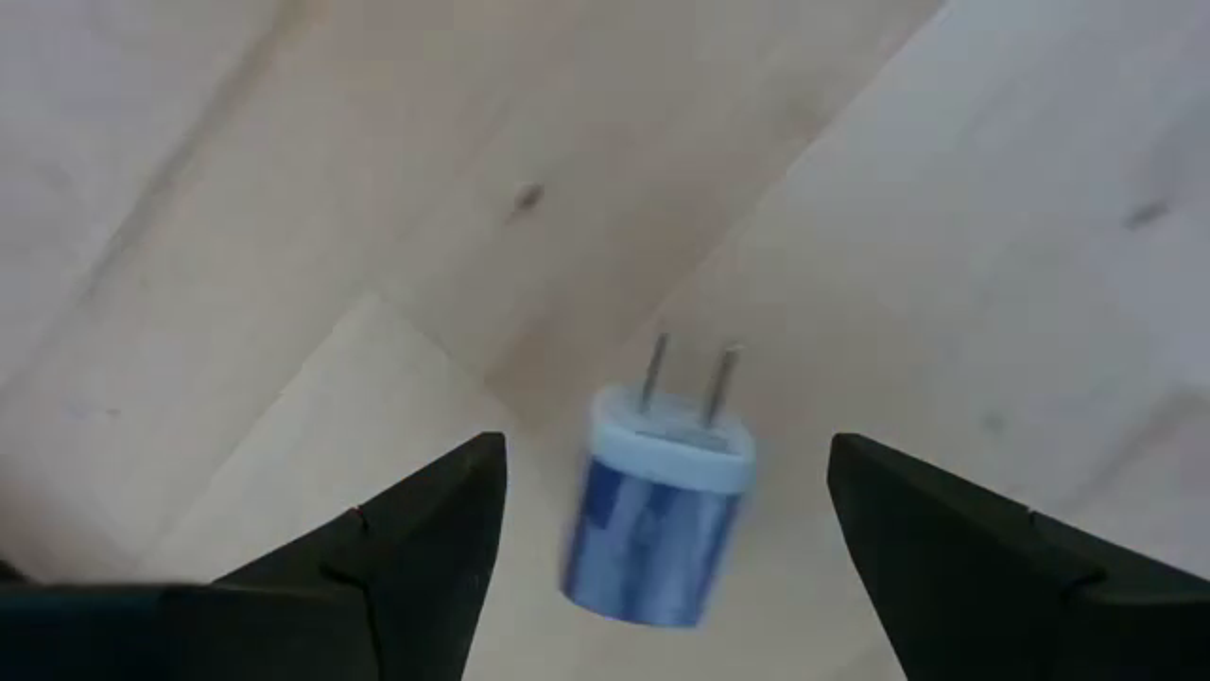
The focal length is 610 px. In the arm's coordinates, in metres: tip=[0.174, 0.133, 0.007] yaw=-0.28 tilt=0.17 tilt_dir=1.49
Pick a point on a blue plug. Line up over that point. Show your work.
Blue plug: at (658, 509)
Where the gripper would land: (666, 454)
Error right in the image ≈ -0.002 m
Error up in the image ≈ -0.005 m
Image right, in the arm's axes = (cos(yaw), sin(yaw)) = (cos(-0.28), sin(-0.28)) = (0.961, -0.276)
Image up, in the arm's axes = (-sin(yaw), cos(yaw)) = (0.276, 0.961)
Move = error right × image right + error up × image up = -0.002 × (0.961, -0.276) + (-0.005) × (0.276, 0.961) = (-0.003, -0.004) m
Goal = tip + move = (0.174, 0.133) + (-0.003, -0.004) = (0.171, 0.129) m
Distance to move = √((-0.003)² + (-0.004)²) = 0.005 m
Already lined up (within 0.02 m)? 0.005 < 0.02, so yes
